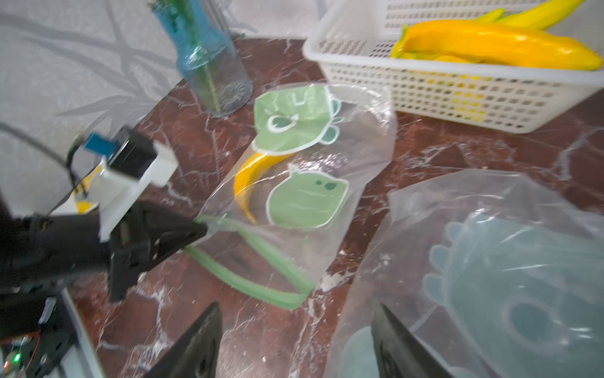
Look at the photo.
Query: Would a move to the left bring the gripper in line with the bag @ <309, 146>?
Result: Nope.
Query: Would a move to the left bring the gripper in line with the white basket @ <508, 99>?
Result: Nope.
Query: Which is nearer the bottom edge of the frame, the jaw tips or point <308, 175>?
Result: The jaw tips are closer to the bottom edge than point <308, 175>.
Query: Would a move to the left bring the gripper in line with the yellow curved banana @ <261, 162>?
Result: Yep.
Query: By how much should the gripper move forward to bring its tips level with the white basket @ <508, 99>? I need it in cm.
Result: The approach-axis offset between the TCP and the white basket @ <508, 99> is 19.0 cm.
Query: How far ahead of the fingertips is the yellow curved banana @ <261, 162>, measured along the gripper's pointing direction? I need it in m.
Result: The axial distance from the jaws to the yellow curved banana @ <261, 162> is 0.238 m.
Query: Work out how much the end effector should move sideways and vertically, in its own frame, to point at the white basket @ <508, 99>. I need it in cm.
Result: To center the white basket @ <508, 99> on the tool axis, the gripper moves 23.3 cm to the right and 6.8 cm up.
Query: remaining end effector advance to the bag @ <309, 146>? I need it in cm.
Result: The approach-axis offset between the TCP and the bag @ <309, 146> is 22.7 cm.
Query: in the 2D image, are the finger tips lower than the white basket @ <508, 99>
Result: Yep.
